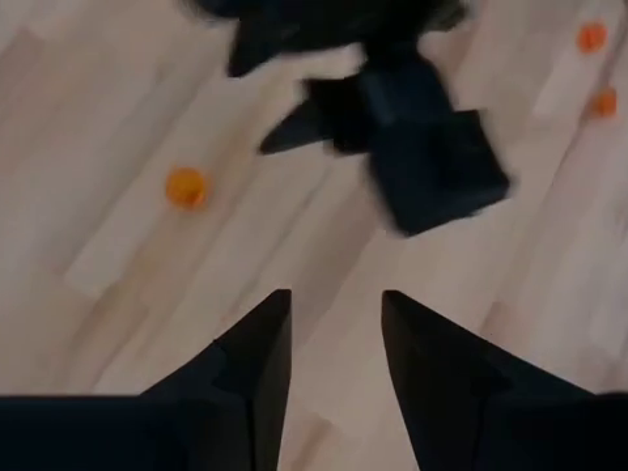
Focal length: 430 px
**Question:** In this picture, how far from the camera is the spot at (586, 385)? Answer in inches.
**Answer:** ~13.5 in

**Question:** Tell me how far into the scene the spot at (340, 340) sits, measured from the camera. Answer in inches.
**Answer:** ~10.9 in

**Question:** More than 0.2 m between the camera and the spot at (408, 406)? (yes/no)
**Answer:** No

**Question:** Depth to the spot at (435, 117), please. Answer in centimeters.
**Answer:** ~13.1 cm

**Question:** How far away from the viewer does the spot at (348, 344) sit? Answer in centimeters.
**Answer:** ~27.8 cm

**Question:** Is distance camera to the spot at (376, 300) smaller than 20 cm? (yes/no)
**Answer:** No

